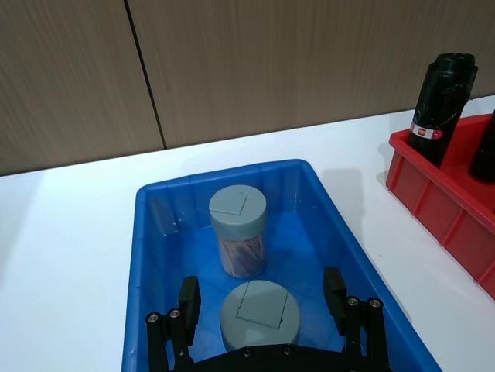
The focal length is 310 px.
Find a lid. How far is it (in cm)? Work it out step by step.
Pixel: (237, 205)
Edges: (210, 213), (265, 213)
Span in pixels = 265 - 210 = 55 px
True span ≈ 4.5 cm
Depth = focal length * true span / span in pixels = 310 * 4.5 / 55 = 25.4 cm
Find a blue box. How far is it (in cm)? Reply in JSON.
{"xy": [310, 238], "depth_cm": 32.3}
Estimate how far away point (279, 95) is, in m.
0.480
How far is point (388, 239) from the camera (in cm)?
33.0
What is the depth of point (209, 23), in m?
0.394
